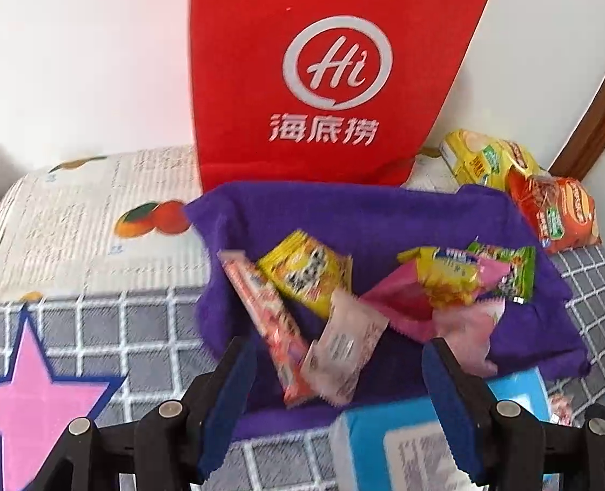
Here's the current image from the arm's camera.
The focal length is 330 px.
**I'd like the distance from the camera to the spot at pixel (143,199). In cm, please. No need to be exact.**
33

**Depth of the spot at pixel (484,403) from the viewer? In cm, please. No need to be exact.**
7

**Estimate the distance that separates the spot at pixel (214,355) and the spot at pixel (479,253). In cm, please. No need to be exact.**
25

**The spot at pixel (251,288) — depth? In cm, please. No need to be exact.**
23

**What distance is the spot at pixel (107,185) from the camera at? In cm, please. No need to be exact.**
33

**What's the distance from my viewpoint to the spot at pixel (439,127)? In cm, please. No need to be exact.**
44

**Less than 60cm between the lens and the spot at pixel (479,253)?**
yes

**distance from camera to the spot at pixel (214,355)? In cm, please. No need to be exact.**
20

